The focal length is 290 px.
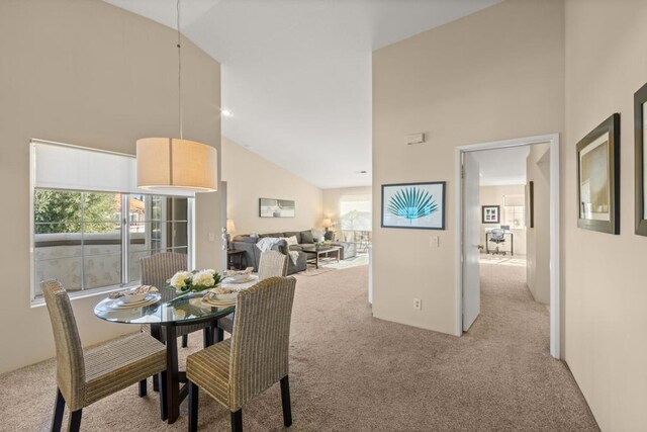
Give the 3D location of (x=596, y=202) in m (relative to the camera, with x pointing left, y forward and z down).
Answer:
(-1.71, 1.82, -0.08)

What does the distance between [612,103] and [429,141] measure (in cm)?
173

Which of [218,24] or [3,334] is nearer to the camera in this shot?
[3,334]

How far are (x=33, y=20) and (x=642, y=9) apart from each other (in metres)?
4.22

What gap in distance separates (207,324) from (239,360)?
932 millimetres

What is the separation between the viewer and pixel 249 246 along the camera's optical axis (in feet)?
22.0

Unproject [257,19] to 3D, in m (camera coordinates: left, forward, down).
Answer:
(0.73, 3.22, -2.18)

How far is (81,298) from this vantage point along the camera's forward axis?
2.91m

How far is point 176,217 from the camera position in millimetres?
3783

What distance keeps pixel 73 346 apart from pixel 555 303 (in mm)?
3614

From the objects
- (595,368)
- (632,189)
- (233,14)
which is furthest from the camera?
(233,14)

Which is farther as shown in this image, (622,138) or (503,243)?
(503,243)

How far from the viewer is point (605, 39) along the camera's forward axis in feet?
5.58

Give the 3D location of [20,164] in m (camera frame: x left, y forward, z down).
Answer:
(2.59, 2.49, -0.44)

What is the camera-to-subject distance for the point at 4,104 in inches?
94.3

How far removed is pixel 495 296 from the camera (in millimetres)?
4582

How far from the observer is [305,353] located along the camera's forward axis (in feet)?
9.13

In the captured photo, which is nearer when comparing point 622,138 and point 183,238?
point 622,138

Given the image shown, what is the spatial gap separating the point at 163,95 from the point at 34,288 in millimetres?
2357

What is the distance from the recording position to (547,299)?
4.18m

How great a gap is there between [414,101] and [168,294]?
3.18m

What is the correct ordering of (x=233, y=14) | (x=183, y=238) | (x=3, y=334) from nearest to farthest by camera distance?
(x=3, y=334), (x=233, y=14), (x=183, y=238)

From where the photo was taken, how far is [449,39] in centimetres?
316
